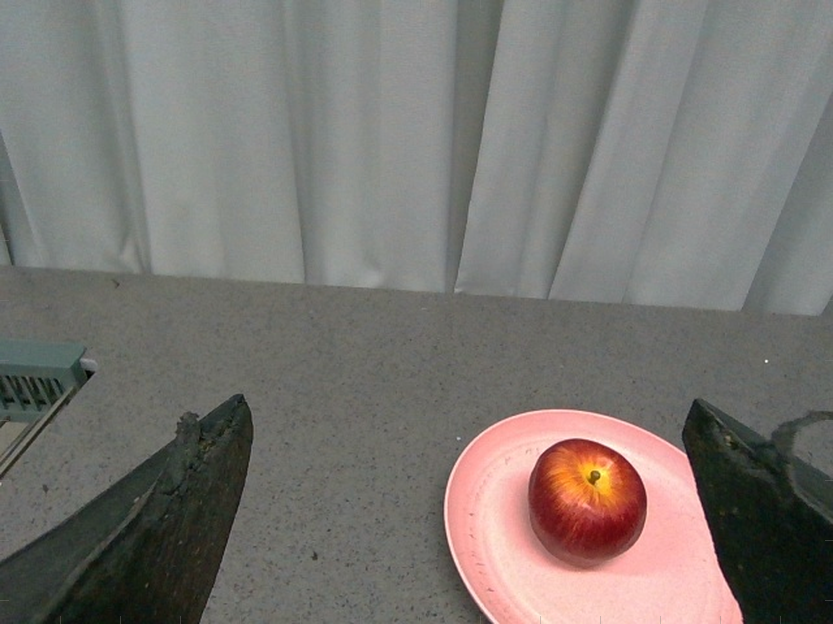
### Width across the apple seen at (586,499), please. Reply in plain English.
I'd put it at 3.1 inches.

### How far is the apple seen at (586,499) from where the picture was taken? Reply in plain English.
Roughly 13.3 inches.

